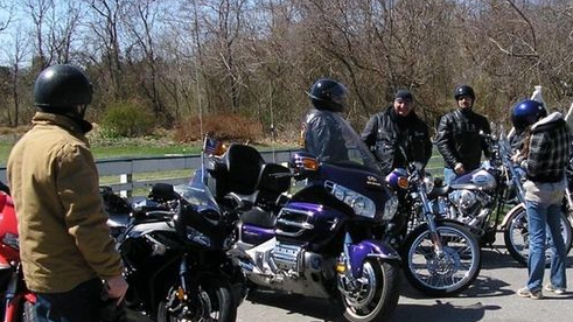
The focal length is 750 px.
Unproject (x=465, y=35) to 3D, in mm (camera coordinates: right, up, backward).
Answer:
(6476, 4551, -26784)

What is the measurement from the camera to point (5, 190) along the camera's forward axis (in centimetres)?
571

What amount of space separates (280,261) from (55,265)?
295cm

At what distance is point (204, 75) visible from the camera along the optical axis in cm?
3806

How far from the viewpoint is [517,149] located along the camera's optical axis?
31.0 feet

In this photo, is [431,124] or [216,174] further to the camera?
[431,124]

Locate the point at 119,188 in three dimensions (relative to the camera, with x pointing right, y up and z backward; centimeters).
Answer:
(-225, -37, -1016)

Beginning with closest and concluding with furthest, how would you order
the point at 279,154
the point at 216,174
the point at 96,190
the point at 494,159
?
the point at 96,190
the point at 216,174
the point at 494,159
the point at 279,154

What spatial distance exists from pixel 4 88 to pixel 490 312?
50462mm

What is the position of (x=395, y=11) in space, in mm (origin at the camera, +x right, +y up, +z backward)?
(3878, 5359, -26465)

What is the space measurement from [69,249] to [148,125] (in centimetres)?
3727

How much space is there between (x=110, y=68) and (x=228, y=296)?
4540 cm

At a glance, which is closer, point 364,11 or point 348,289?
point 348,289

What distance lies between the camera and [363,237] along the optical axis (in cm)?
628

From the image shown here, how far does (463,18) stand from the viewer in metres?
26.9

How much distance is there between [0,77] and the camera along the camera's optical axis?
171 feet

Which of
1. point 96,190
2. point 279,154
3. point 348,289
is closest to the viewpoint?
point 96,190

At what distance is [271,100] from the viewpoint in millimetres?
32295

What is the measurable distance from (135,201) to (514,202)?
16.7 ft

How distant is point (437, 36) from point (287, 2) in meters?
6.50

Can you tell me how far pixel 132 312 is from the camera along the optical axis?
597cm

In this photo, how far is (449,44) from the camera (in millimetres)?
26857

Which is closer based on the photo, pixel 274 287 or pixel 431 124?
pixel 274 287
